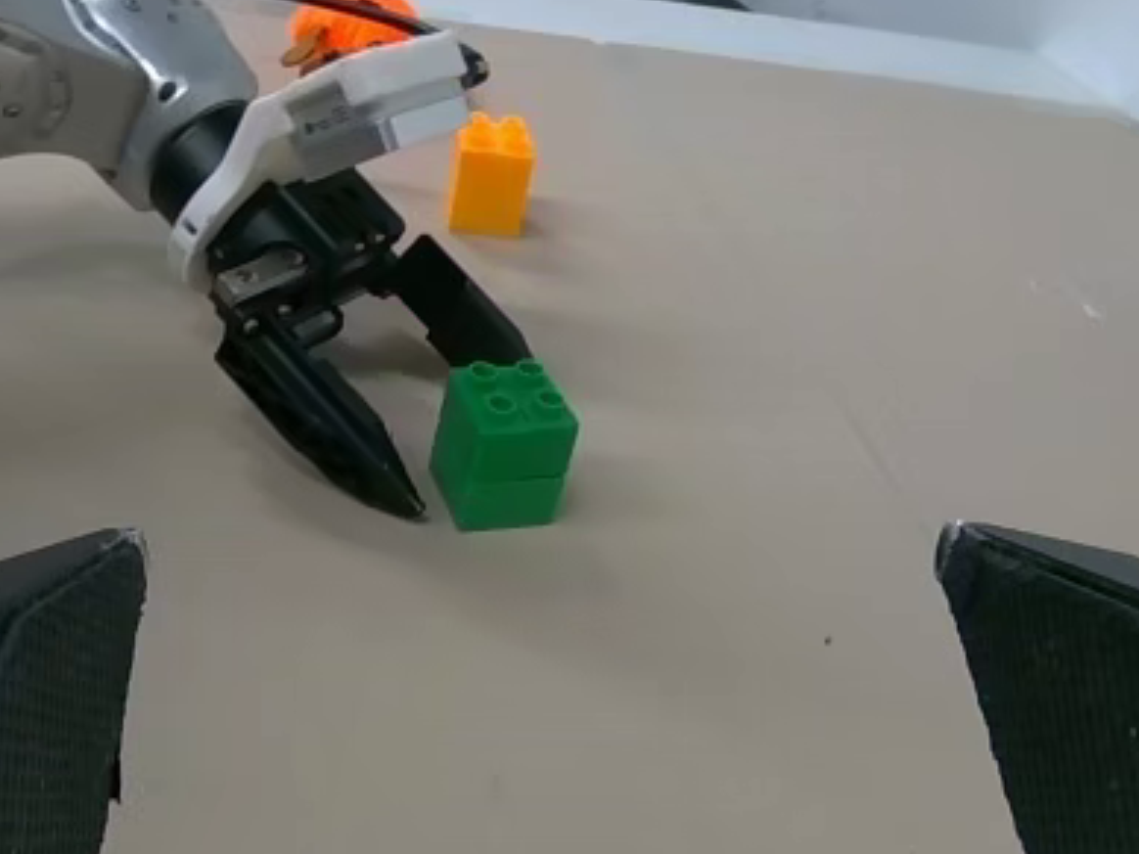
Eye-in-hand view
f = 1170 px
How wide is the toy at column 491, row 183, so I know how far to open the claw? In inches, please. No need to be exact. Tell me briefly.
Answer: Best guess: 1 in.
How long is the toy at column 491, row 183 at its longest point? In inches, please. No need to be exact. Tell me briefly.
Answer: 2 in, roughly.
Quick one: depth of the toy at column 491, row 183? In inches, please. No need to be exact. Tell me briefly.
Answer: Close to 19 in.
